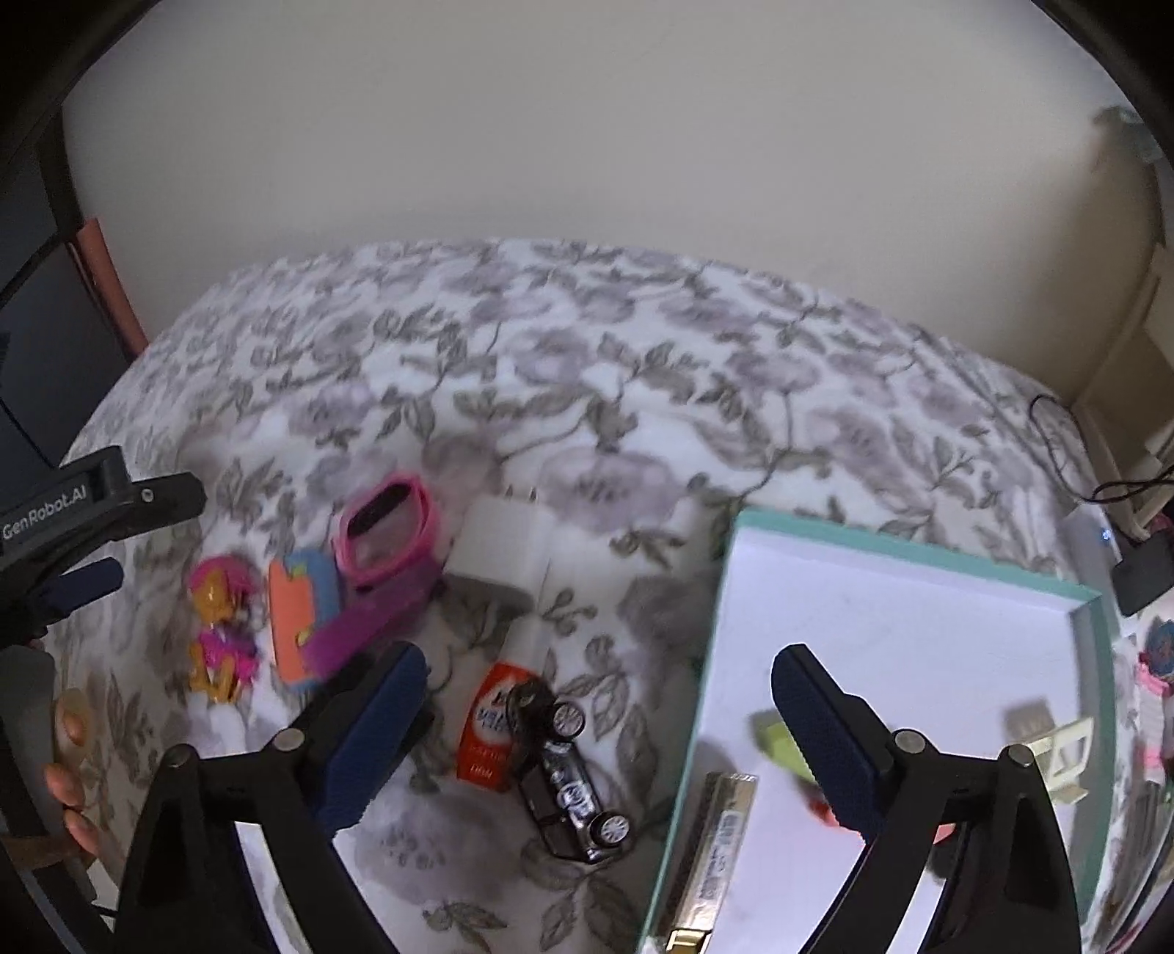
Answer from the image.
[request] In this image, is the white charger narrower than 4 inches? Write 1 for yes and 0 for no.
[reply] 1
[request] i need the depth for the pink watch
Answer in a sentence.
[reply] The z-distance from the camera to the pink watch is 8.9 inches.
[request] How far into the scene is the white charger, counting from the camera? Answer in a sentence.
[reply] The camera's distance to the white charger comes out to 7.4 inches.
